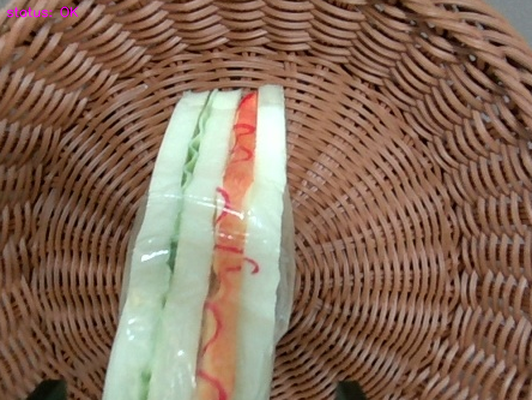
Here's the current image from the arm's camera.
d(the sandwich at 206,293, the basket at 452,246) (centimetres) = 14.7
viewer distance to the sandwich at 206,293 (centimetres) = 13.9
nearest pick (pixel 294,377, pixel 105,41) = pixel 105,41
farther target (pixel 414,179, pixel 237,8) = pixel 414,179
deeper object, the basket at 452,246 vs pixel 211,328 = basket at 452,246
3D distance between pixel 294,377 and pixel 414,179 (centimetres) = 12.0
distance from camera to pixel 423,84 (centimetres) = 20.7
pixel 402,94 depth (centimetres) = 21.8
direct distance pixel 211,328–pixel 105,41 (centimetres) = 13.3
